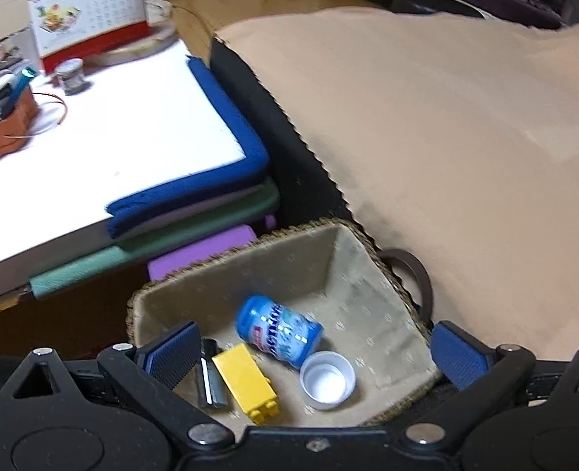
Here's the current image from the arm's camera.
The distance between the lens and the surface at x=548, y=296 is 24.5 cm.
A straight line from the surface at x=48, y=121 to the surface at x=90, y=373 would be 61.7 cm long.
Going straight from the surface at x=548, y=296 to the surface at x=559, y=342 covers 4.1 cm.
